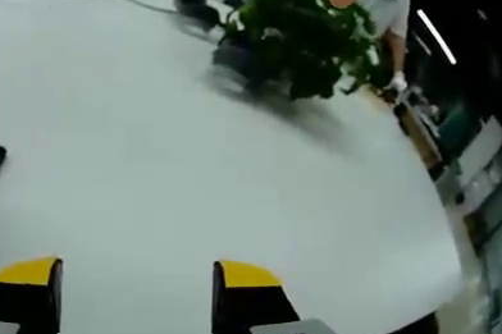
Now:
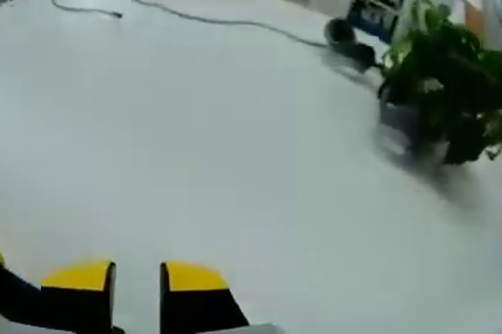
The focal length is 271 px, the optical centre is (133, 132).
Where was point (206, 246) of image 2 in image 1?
[35, 145]
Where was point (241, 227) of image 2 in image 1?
[65, 132]
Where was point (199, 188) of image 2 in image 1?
[32, 107]
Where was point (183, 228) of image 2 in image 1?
[17, 134]
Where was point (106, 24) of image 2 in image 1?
out of view
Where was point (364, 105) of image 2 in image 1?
[204, 55]
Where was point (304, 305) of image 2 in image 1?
[128, 192]
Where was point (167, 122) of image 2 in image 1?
[13, 64]
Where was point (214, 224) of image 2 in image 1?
[42, 130]
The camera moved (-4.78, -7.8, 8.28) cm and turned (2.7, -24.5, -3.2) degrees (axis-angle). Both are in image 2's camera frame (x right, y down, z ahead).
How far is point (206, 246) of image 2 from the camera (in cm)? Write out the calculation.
Match in image 1: (35, 145)
Lens distortion: too large to triangulate
Depth by eye ≈ 22.8 cm
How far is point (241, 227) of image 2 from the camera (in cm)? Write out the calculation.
Match in image 1: (65, 132)
Lens distortion: too large to triangulate
Depth by eye ≈ 23.9 cm
